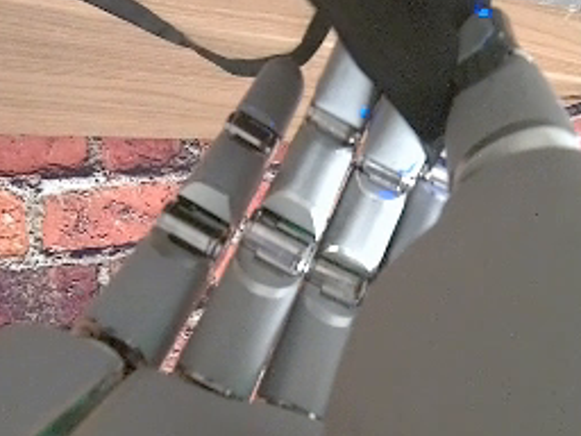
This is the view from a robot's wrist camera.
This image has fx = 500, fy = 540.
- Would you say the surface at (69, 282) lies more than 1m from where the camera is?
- No.
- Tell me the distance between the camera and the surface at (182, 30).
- 0.422m from the camera.
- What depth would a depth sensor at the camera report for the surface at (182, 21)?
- Maybe 0.413m.
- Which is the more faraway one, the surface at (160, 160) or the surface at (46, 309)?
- The surface at (160, 160) sits farther back.
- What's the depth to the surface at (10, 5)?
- 0.368m or so.
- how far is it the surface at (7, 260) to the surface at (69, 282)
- approx 0.052m
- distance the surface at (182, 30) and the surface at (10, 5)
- 0.115m or so.
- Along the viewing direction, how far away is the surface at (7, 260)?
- It's roughly 0.469m from the lens.
